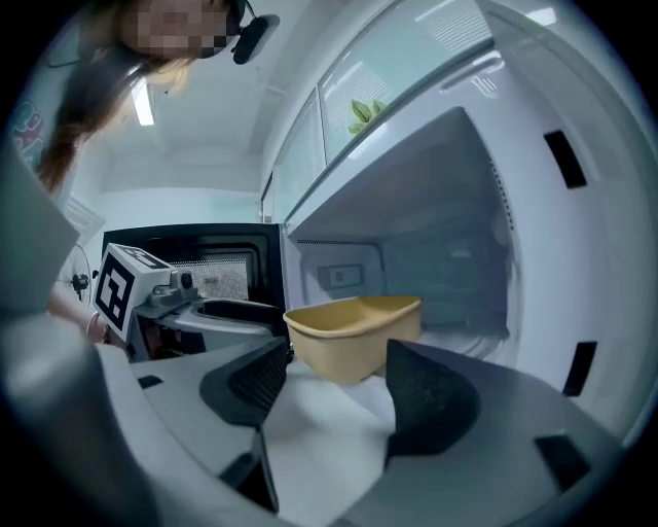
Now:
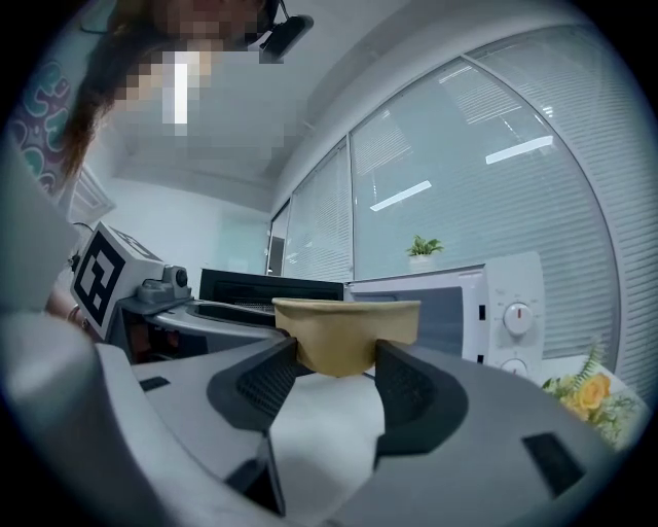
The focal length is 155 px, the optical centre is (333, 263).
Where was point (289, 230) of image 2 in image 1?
[275, 206]
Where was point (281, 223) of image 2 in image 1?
[268, 201]
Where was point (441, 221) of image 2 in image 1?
hidden
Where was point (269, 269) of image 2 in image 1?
hidden
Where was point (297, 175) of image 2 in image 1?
[277, 145]
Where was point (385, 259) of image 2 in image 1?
hidden
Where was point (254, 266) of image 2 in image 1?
hidden
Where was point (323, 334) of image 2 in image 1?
moved
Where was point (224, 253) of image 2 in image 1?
hidden
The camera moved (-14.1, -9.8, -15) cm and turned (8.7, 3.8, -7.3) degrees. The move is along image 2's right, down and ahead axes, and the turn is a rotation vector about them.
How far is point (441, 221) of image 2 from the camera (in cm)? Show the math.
Match in image 1: hidden, so can't triangulate
Depth ≈ 50.0 cm
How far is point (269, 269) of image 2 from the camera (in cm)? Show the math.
Match in image 1: hidden, so can't triangulate
Depth ≈ 246.9 cm
